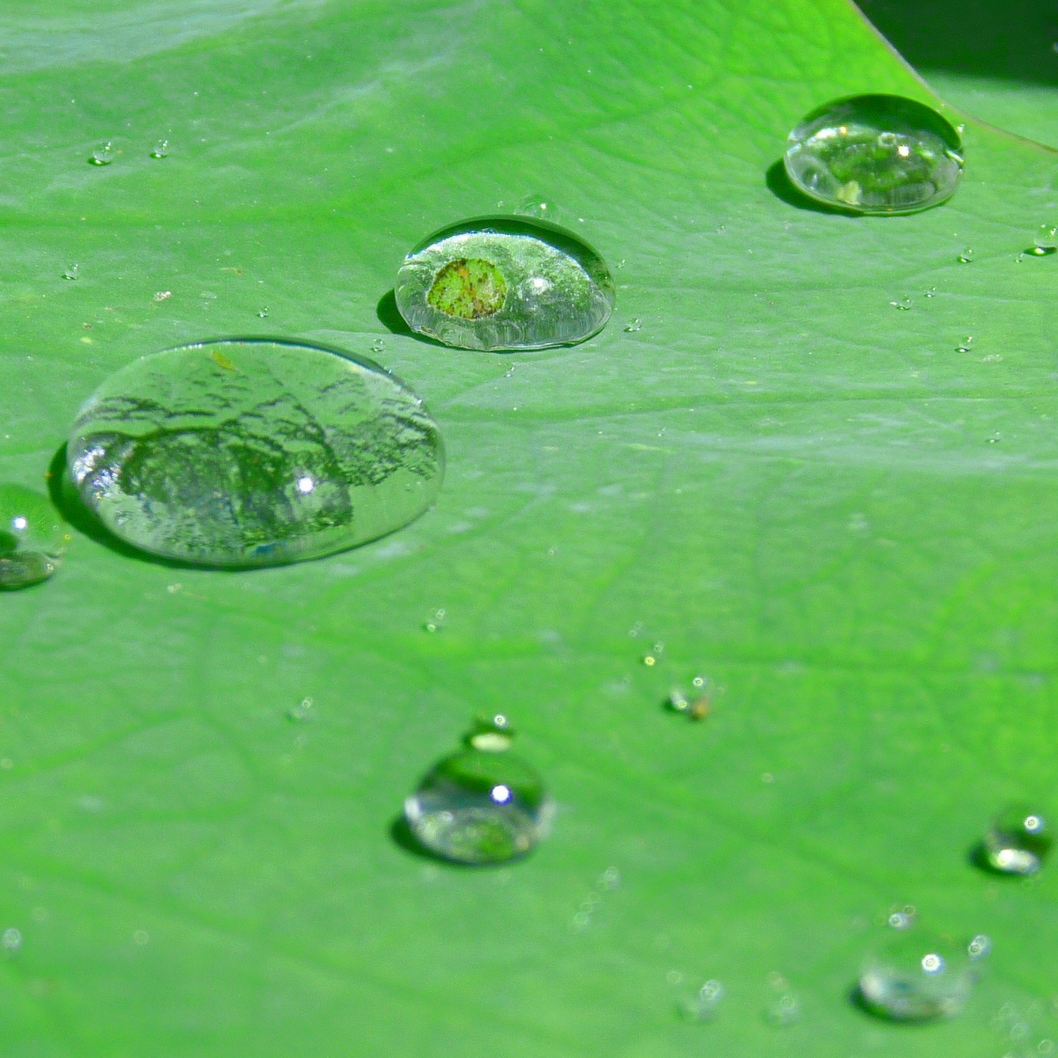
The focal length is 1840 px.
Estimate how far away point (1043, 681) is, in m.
0.055
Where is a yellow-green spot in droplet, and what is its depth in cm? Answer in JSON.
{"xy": [468, 288], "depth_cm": 7.0}
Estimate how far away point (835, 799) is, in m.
0.052
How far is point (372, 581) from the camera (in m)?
0.058
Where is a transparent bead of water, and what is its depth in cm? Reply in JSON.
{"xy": [254, 454], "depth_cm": 6.1}
